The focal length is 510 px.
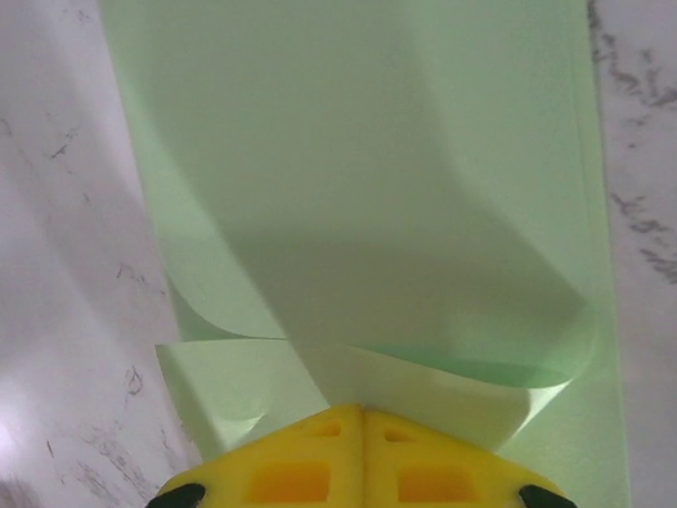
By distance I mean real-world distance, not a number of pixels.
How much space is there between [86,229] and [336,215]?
0.096 m

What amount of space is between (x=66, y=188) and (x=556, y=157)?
140 mm

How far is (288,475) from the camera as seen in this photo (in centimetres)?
7.3

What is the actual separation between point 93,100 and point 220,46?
5.2cm

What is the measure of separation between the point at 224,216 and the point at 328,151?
32 mm

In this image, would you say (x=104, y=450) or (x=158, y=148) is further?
(x=104, y=450)

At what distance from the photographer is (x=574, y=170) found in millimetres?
58

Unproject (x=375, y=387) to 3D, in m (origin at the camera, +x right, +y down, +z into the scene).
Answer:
(0.006, 0.023, 0.088)

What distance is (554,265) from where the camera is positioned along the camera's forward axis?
0.062m

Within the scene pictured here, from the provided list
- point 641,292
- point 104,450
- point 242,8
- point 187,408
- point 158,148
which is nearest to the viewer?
point 641,292

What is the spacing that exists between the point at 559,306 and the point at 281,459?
4.3cm

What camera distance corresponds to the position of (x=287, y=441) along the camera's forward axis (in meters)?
0.077

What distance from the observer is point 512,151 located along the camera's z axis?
62mm

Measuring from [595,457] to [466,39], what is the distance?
0.187ft

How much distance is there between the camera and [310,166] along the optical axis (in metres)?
0.085

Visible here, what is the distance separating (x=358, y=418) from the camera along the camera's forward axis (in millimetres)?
84

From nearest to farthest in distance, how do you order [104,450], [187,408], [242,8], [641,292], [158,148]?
[641,292] < [242,8] < [158,148] < [187,408] < [104,450]

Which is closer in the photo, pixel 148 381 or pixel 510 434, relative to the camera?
pixel 510 434

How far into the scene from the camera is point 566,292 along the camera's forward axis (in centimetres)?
6.2

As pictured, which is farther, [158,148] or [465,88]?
[158,148]

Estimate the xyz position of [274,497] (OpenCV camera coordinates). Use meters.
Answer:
(-0.009, 0.035, 0.073)

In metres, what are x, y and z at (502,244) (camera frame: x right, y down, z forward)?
(0.022, -0.001, 0.066)

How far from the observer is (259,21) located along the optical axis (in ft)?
0.273
